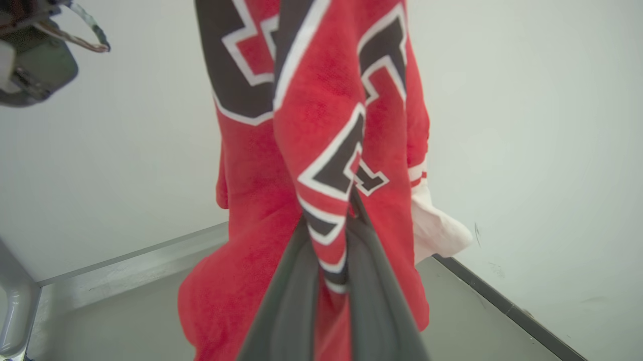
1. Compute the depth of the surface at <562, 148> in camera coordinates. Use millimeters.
503 millimeters
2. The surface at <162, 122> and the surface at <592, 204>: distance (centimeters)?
93.3 centimeters
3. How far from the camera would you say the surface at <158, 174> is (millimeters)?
618 millimeters
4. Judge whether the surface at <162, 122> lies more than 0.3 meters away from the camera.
Yep
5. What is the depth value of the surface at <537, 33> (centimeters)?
48.9 centimeters
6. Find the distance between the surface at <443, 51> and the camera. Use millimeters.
661 millimeters
